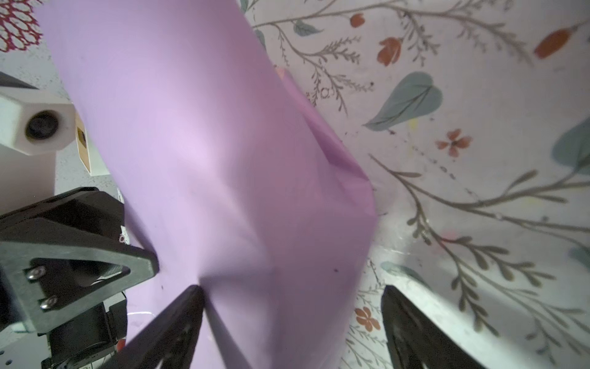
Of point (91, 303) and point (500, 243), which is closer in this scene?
point (500, 243)

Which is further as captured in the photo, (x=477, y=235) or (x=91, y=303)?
(x=91, y=303)

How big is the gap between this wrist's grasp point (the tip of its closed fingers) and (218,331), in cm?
3.8

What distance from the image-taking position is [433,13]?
87 millimetres

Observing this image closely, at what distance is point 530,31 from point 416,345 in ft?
0.353

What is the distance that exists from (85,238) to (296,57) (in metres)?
0.170

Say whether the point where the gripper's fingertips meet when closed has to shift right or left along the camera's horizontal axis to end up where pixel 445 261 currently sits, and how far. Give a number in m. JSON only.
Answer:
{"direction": "right", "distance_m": 0.071}

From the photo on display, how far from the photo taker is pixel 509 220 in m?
0.080

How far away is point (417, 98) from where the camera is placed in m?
0.094

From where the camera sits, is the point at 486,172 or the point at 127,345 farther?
the point at 486,172

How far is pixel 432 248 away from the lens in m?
0.097

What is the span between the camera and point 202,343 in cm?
10.1

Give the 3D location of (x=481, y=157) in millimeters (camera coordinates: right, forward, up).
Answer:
(76, 83, 8)

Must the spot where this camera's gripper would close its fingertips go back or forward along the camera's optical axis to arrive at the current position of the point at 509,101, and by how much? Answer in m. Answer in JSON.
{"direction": "back", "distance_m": 0.018}

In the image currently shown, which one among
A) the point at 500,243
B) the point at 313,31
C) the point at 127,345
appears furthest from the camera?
the point at 313,31

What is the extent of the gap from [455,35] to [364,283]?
121mm

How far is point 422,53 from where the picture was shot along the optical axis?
0.298 ft

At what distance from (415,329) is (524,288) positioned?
5.0 centimetres

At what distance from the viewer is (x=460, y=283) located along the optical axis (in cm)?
9.2

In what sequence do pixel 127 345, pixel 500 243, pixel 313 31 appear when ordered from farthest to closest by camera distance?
pixel 313 31 → pixel 500 243 → pixel 127 345

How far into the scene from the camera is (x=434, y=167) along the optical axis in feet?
0.306

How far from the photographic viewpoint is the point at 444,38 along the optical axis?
0.086 meters

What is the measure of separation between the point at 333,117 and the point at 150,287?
173 millimetres

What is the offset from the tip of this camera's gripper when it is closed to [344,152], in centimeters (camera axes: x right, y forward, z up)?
(3.0, 2.4, 6.5)

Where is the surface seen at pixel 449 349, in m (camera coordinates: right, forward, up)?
(0.046, 0.060, -0.047)

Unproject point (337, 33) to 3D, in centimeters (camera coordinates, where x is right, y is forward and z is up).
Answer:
(2.4, 11.5, 7.6)
